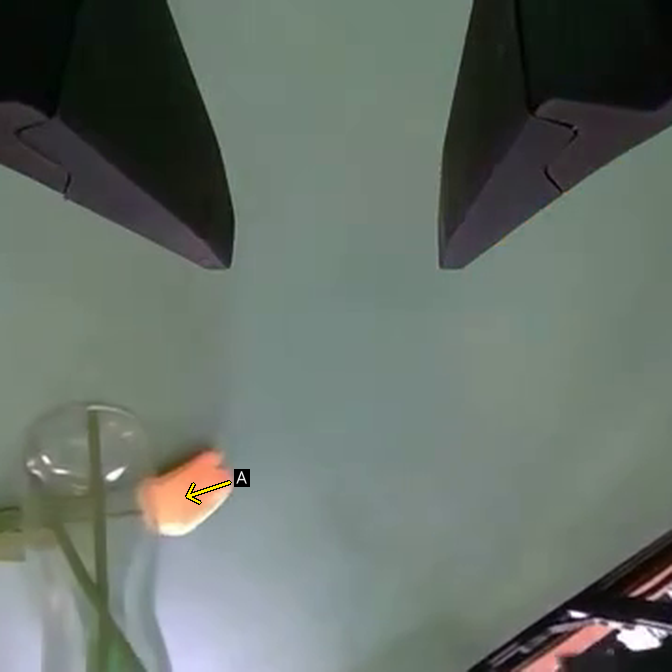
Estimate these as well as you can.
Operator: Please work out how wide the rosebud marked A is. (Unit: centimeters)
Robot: Approximately 3.0 cm.
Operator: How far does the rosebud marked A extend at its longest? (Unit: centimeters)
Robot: Approximately 4.6 cm.
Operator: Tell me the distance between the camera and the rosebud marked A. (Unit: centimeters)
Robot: Approximately 29.6 cm.
